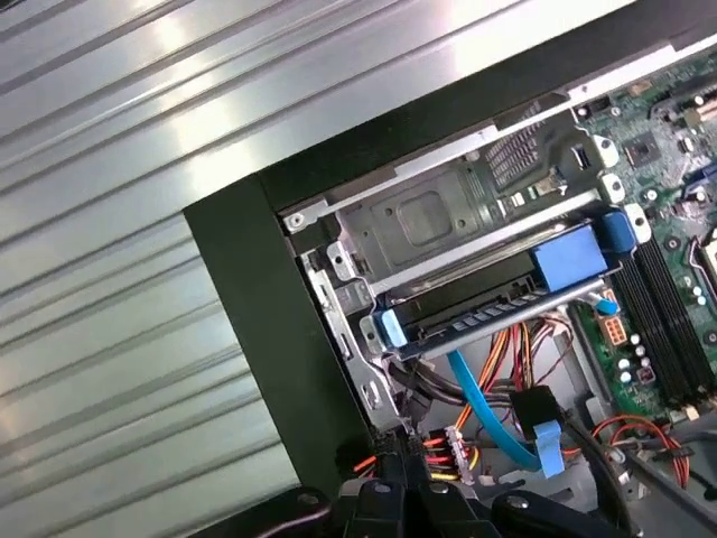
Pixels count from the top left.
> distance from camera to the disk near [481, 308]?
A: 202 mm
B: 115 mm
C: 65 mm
A
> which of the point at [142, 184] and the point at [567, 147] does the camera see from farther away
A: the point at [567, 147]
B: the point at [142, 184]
B
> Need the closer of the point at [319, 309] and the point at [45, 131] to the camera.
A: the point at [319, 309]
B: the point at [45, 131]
A
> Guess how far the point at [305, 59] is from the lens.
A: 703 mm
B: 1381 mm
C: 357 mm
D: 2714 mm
C
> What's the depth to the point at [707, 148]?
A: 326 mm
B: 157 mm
A
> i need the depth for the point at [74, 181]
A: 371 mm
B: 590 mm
A
